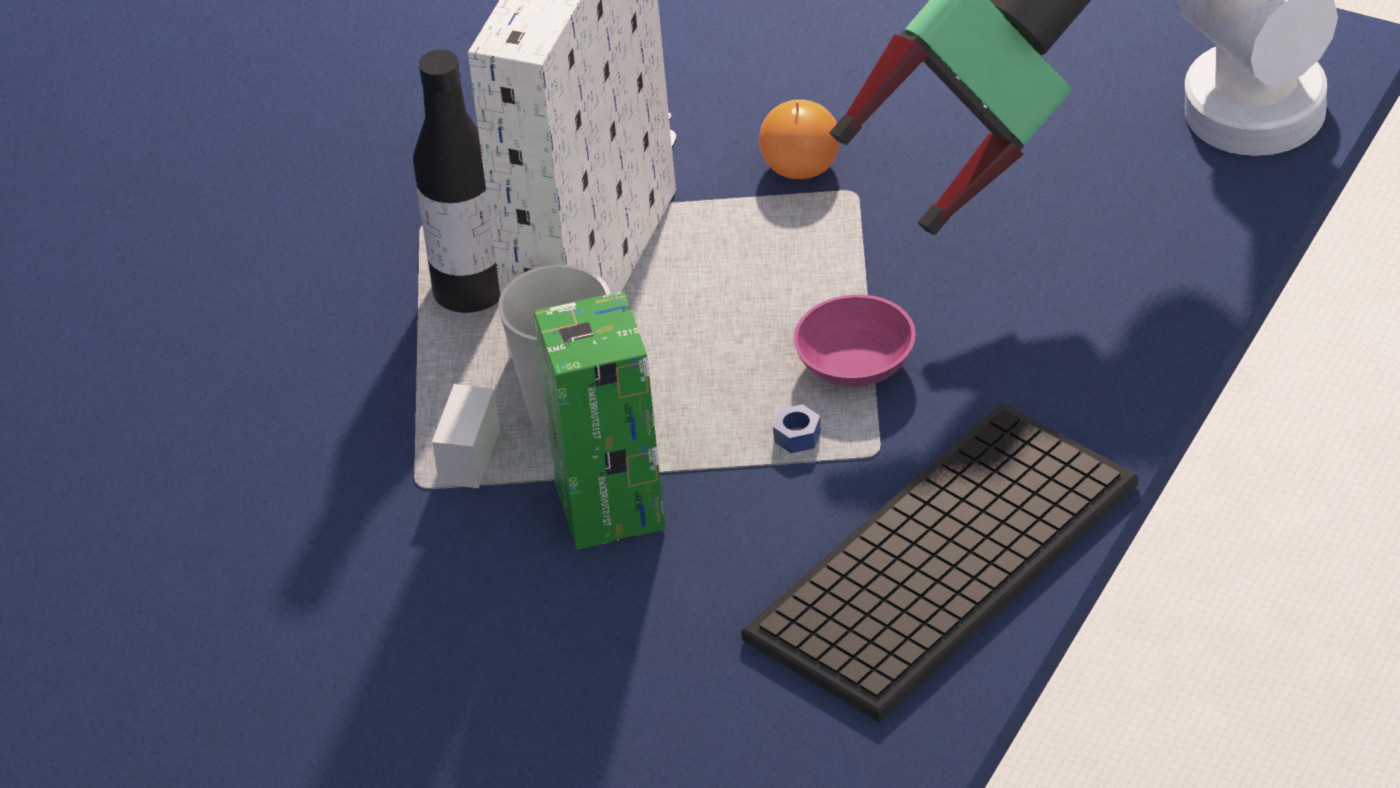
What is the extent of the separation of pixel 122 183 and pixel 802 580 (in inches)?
29.28

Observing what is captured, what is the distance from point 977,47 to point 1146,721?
3.588ft

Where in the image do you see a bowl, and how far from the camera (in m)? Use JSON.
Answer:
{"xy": [854, 339], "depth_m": 3.471}

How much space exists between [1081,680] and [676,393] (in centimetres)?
103.5

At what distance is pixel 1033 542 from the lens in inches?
129.33

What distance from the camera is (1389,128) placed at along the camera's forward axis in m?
4.923

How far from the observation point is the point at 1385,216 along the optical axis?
4819 mm

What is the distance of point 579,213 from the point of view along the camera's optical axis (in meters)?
3.402

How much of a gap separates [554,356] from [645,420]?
8.9 cm

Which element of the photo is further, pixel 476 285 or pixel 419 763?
pixel 476 285

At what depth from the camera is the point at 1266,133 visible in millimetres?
3581

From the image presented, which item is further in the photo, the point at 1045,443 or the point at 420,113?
the point at 420,113

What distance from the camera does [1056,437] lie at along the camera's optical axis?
11.045ft

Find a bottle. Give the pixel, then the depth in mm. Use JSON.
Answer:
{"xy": [453, 192], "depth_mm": 3442}

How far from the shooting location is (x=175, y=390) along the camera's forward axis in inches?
137.41

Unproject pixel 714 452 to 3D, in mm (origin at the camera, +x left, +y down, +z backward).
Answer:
(-11, 44, -3397)

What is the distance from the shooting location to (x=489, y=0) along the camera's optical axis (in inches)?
150.18

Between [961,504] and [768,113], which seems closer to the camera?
[961,504]

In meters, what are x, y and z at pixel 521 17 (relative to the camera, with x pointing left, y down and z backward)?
(0.131, -0.277, -3.300)
